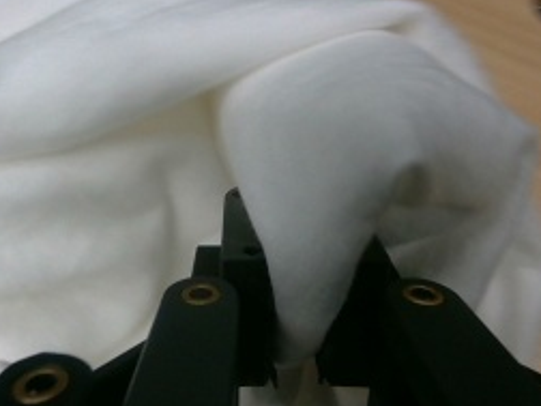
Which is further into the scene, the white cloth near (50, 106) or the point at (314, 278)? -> the white cloth near (50, 106)
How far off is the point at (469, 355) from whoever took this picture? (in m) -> around 0.059 metres
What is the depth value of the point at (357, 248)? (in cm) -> around 9.2 centimetres
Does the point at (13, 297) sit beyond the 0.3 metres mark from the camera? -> no
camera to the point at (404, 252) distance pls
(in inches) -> around 4.7 inches
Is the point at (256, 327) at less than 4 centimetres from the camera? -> no
